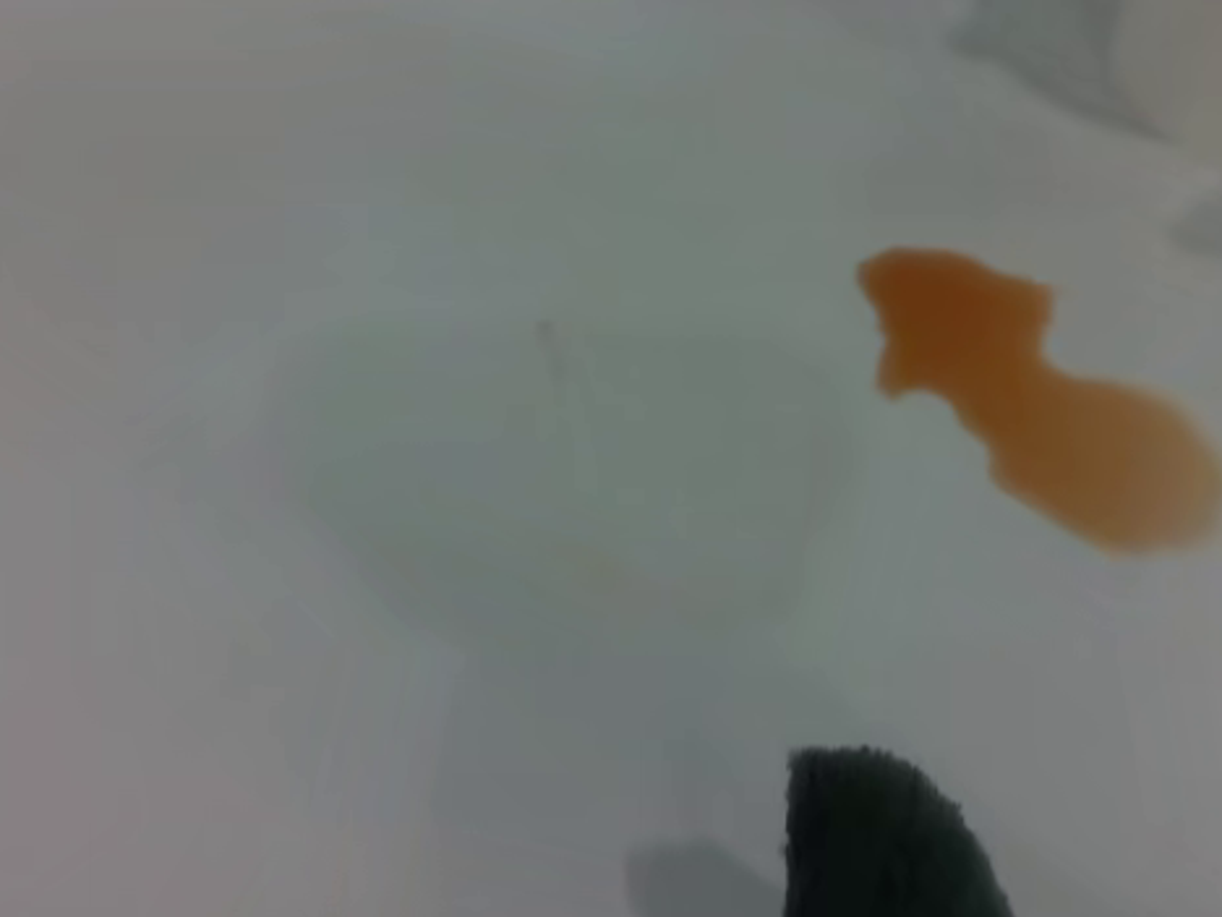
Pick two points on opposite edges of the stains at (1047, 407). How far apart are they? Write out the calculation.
Actual span: about 8.1 cm
Endpoints: (867, 260), (1204, 534)
Span in pixels = sqrt((1204 - 867)^2 + (534 - 260)^2) = 434 px
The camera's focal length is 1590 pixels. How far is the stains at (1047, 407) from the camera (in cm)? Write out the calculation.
Depth = focal length * actual span / span in pixels = 1590 * 8.1 / 434 = 29.7 cm
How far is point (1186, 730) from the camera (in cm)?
26.1
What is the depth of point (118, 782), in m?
0.23
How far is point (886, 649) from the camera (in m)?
0.26
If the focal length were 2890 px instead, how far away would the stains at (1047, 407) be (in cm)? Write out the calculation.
Depth = focal length * actual span / span in pixels = 2890 * 8.1 / 434 = 53.9 cm
